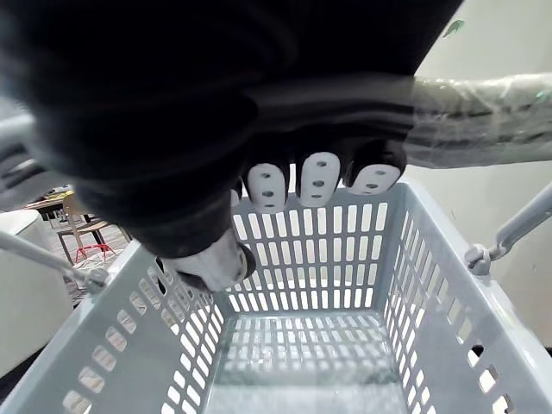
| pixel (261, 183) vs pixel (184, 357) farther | pixel (184, 357) |
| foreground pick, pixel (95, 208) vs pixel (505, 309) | pixel (95, 208) |
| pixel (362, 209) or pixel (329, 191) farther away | pixel (362, 209) |
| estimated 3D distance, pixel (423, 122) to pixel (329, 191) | 3.4cm |
